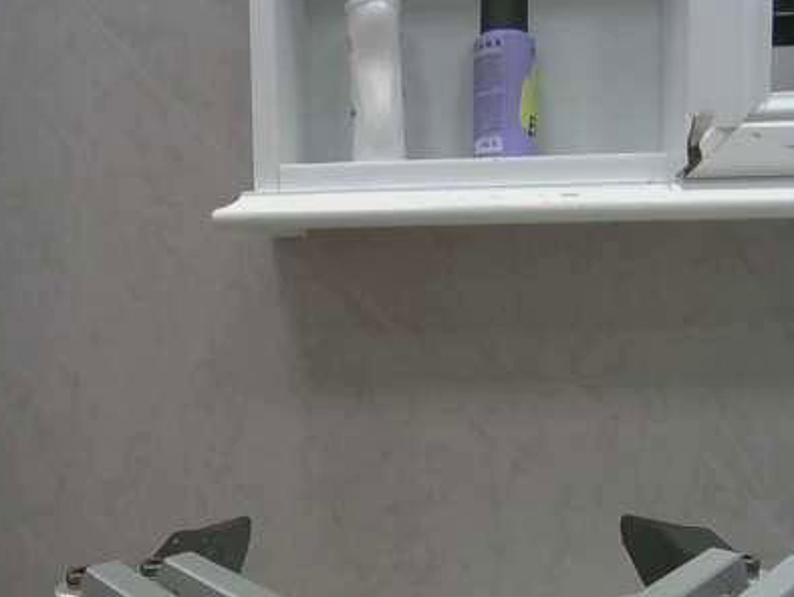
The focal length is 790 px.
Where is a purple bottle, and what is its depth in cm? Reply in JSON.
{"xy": [508, 75], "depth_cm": 54.8}
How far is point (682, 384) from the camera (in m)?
0.603
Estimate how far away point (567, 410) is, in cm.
61.7
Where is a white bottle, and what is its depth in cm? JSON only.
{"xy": [375, 53], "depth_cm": 54.4}
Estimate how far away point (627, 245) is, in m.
0.599
